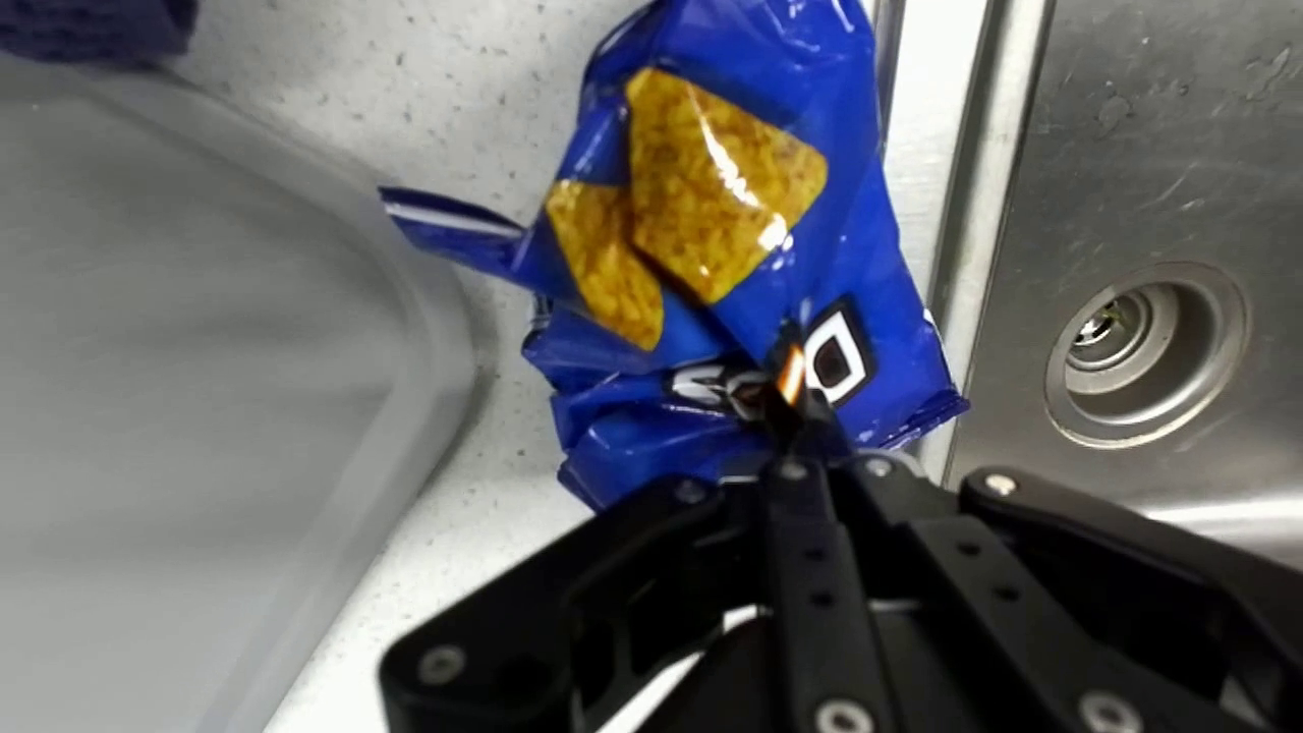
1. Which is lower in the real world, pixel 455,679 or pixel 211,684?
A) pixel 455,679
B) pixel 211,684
B)
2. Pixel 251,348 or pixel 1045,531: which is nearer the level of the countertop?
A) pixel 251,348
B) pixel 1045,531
A)
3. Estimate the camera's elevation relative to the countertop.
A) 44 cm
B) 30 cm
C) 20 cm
C)
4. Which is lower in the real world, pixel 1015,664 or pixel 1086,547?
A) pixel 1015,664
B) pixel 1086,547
B)
